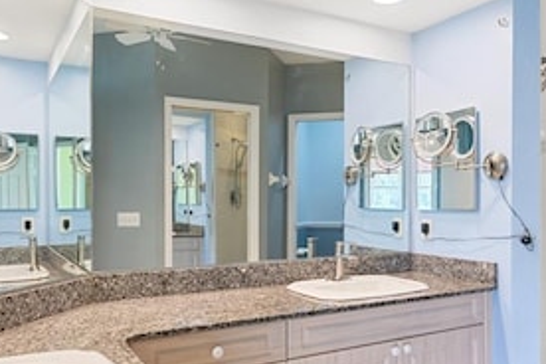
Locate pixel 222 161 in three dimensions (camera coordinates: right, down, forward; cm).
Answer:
(-22, -9, 232)

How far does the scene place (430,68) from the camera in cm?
264

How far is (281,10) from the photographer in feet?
7.93

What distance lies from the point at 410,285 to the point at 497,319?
1.47ft

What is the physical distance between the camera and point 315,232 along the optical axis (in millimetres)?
2514

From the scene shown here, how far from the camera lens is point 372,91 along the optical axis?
2661 millimetres

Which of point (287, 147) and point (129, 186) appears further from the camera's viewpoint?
point (287, 147)

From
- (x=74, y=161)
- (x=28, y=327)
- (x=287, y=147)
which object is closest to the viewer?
(x=28, y=327)

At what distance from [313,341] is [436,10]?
5.58 feet

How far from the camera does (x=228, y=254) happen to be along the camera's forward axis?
89.7 inches

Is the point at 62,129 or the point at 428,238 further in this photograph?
the point at 428,238

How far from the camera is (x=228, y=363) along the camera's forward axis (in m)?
1.65

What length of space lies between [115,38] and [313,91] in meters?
0.98

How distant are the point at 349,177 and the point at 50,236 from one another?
146 centimetres

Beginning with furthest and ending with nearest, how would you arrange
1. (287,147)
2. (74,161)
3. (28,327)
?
(287,147), (74,161), (28,327)

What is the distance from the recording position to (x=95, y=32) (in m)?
2.04

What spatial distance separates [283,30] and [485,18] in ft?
3.16

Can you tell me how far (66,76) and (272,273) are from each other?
1223mm

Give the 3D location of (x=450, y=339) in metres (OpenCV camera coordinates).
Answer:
(0.79, 0.70, 2.11)

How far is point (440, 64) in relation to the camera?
2.58 meters

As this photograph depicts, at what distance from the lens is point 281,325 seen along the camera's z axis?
1749 millimetres

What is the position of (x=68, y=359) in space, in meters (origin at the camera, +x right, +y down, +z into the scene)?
(-0.50, 0.44, 1.25)

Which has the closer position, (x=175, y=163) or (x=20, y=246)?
(x=20, y=246)
